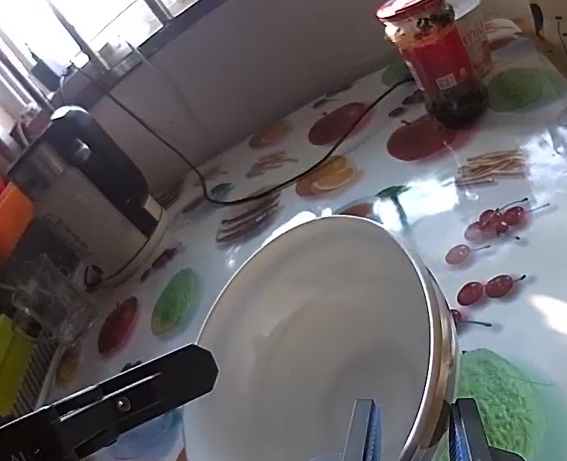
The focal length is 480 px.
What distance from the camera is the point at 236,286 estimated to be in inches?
7.42

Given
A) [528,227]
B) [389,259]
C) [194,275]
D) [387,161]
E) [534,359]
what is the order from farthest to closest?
[194,275], [387,161], [528,227], [534,359], [389,259]

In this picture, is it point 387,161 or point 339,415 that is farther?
point 387,161

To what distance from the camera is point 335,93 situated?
2.215 ft

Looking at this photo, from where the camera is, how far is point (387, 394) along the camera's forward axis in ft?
0.462

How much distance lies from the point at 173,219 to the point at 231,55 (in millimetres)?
255

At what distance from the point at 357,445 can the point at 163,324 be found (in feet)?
1.488

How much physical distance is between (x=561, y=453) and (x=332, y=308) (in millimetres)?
150

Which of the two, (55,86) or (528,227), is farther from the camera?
(55,86)

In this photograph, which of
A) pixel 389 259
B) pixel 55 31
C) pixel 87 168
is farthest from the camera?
pixel 55 31

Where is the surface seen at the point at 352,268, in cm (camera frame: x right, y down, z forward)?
(2.4, 1.3, 16.3)

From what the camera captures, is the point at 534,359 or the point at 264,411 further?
the point at 534,359

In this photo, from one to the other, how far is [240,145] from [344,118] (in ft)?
0.667

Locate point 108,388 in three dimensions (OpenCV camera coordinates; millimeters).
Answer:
(-62, 50, 148)

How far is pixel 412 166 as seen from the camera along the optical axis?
439 mm

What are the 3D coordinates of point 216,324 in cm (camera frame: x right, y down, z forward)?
(-2.8, 3.7, 18.8)

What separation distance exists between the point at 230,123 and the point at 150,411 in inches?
25.57

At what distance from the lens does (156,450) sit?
391 millimetres

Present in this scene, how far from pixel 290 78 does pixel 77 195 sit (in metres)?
0.349

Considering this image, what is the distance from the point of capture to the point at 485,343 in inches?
10.50

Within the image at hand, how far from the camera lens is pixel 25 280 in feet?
2.043

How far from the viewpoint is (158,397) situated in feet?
0.496

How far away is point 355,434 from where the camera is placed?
0.325ft
